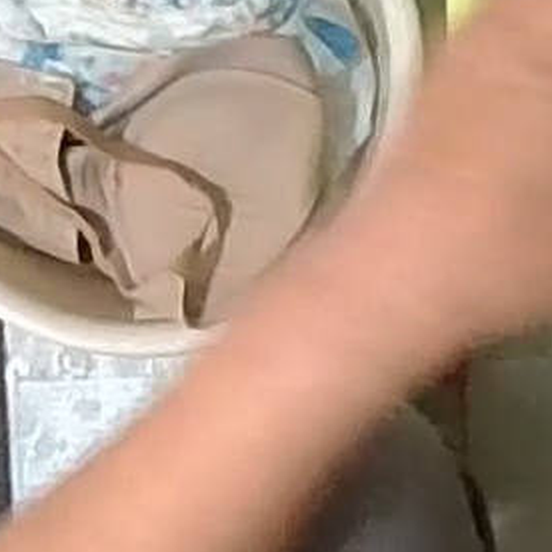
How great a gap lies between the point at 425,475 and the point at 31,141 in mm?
397

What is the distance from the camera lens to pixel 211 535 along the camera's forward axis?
0.947ft

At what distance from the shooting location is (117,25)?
0.69 meters

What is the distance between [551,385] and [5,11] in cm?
41.3

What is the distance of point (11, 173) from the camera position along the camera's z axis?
72.3cm

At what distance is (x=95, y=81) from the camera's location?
0.69 metres

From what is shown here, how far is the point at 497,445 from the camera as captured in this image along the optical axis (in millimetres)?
781

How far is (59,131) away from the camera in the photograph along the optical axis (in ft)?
2.26

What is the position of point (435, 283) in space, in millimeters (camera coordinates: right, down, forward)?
(35, 1, 263)

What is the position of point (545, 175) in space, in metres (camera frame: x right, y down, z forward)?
(0.059, -0.022, 0.260)

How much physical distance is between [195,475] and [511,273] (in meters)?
0.09

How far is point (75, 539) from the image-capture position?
0.965 feet

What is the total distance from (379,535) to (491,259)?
12.8 centimetres

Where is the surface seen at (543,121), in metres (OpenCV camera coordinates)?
(0.059, -0.034, 0.262)

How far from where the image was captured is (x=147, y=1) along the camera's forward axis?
27.24 inches

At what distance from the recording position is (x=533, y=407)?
780 millimetres
